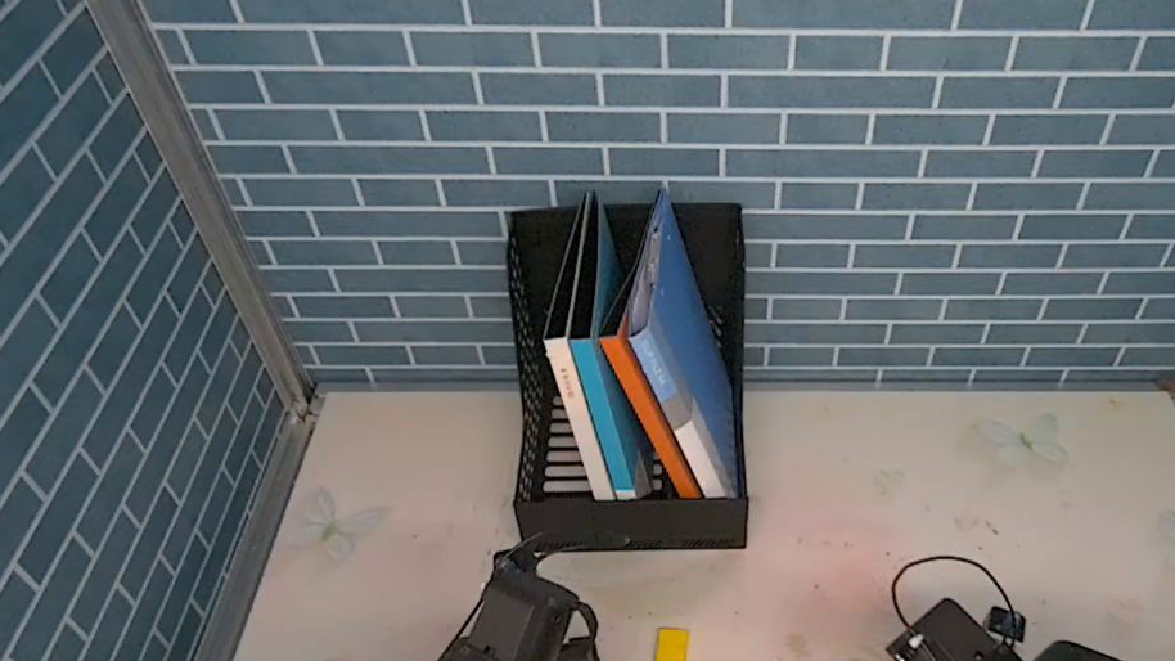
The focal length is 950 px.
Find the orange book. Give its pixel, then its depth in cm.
(620, 346), 86.4 cm
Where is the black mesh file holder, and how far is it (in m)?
(554, 509), 1.027 m
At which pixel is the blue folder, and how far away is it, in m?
(676, 331), 1.038 m
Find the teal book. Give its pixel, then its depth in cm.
(607, 392), 90.3 cm
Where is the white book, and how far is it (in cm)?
(565, 362), 85.8 cm
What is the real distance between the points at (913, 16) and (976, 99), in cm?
11.6
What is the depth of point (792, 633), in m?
1.007
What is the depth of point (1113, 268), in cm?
113.7
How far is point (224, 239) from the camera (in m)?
1.069
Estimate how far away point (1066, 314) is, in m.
1.184
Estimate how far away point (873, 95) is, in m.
0.963
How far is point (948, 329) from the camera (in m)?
1.203
